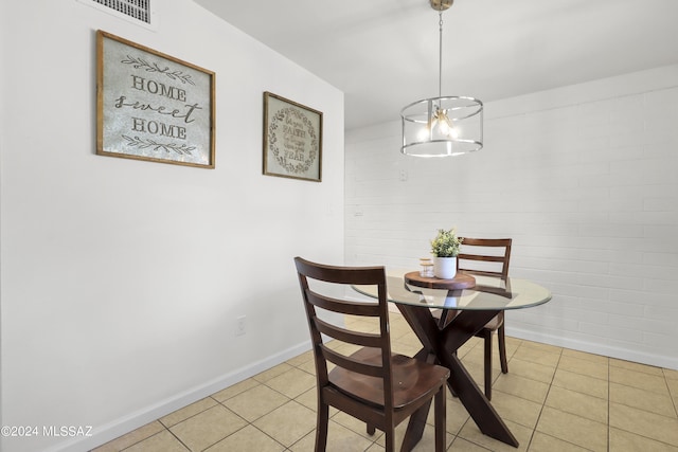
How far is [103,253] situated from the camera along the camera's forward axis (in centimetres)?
160

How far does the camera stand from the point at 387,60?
253cm

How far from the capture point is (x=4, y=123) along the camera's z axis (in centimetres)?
133

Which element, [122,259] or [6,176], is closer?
[6,176]

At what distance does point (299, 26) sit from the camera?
2.12 m

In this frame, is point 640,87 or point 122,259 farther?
point 640,87

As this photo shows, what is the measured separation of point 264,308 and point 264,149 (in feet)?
3.85

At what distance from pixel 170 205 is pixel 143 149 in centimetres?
33

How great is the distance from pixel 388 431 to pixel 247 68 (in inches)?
90.1

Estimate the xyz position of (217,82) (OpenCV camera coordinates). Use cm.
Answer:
(-78, -93, 208)

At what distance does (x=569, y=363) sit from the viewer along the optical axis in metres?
2.60

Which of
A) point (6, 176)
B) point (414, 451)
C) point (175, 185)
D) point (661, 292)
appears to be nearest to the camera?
point (6, 176)

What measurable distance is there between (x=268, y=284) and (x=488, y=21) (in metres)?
2.29

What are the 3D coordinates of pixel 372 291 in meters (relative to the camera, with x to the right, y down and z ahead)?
(0.18, 0.36, 1.75)

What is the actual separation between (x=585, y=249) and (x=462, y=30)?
2.16m

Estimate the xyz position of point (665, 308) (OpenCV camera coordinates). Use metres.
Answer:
(2.59, 0.65, 2.56)

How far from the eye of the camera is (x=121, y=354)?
1.67 meters

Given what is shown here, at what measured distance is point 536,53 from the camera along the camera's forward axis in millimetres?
2387

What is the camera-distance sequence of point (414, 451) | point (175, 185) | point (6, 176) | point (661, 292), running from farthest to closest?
1. point (661, 292)
2. point (175, 185)
3. point (414, 451)
4. point (6, 176)

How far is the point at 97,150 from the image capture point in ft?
5.10

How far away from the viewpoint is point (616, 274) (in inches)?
108

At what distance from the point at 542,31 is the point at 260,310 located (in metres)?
2.70

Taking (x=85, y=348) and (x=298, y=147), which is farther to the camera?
(x=298, y=147)
